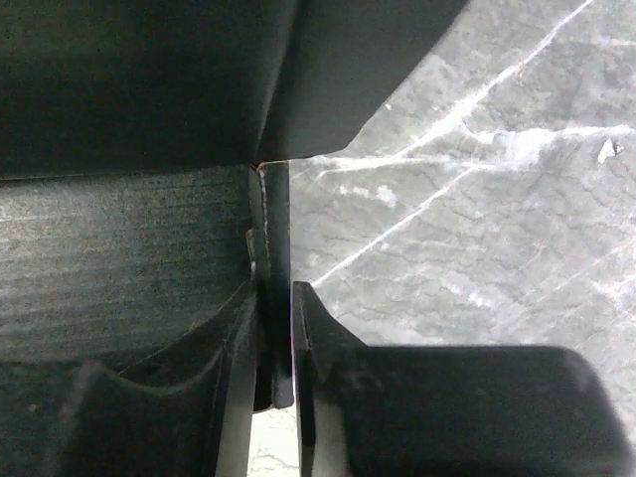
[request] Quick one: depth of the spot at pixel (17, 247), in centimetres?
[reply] 13.8 cm.
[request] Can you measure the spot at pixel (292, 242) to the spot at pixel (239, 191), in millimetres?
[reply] 26 mm.
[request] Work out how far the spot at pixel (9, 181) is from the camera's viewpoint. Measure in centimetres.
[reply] 13.5 cm.
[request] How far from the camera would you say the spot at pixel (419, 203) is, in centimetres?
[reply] 15.7 cm.
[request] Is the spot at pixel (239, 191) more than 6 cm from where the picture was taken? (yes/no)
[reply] Yes.
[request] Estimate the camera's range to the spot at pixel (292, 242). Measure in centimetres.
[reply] 15.2 cm.
